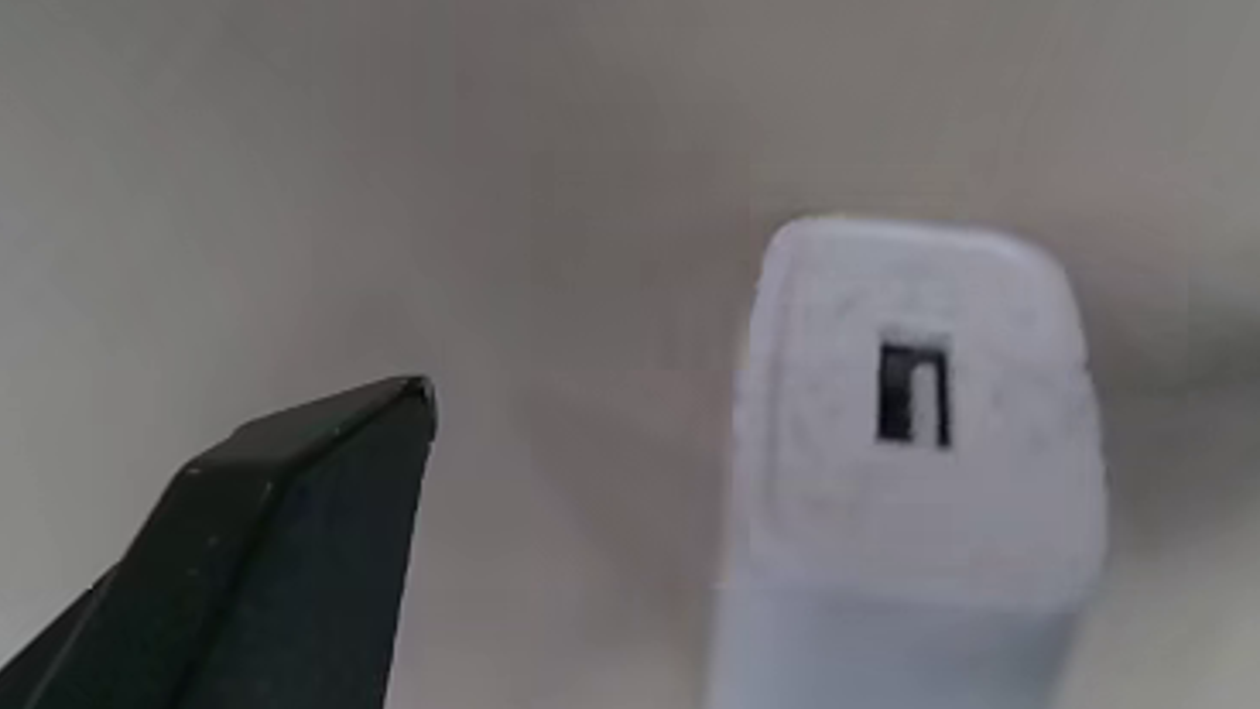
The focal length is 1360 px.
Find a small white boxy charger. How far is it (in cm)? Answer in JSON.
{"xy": [912, 563], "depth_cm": 8.4}
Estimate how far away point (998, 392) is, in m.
0.091
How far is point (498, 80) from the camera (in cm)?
9.7
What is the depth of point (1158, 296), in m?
0.106
